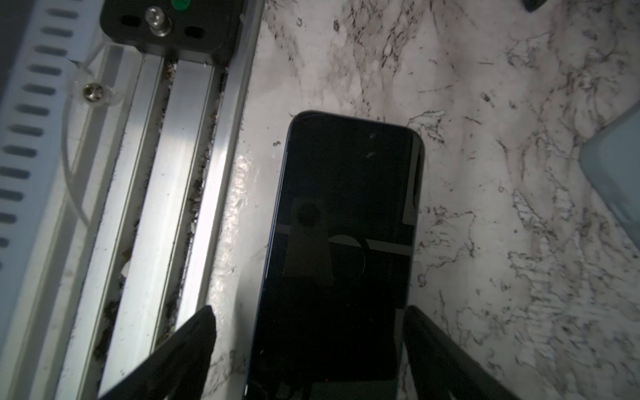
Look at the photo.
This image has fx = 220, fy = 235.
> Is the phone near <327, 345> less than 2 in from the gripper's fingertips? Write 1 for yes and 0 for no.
1
